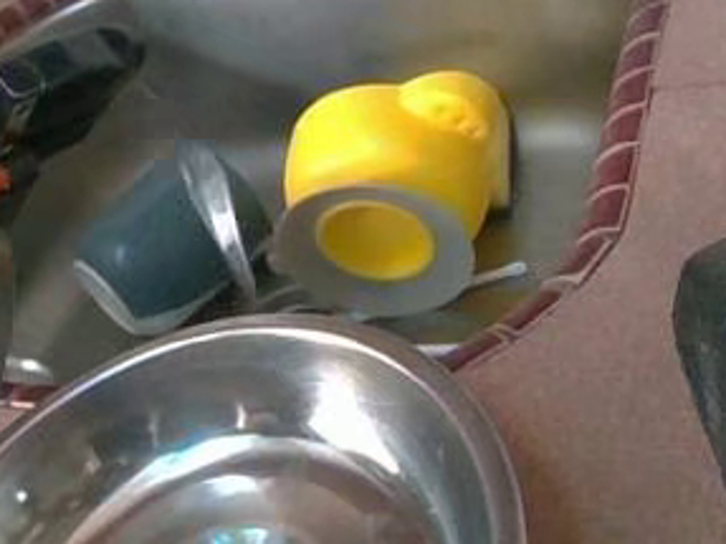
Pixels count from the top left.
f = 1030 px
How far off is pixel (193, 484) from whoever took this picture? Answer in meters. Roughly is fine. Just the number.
0.25
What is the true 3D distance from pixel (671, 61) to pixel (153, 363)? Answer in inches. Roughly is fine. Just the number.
8
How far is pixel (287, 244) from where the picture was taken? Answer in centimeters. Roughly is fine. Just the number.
51
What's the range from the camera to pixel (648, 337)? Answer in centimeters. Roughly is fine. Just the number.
25
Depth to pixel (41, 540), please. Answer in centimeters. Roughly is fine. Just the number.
25
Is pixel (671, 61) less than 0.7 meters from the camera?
yes
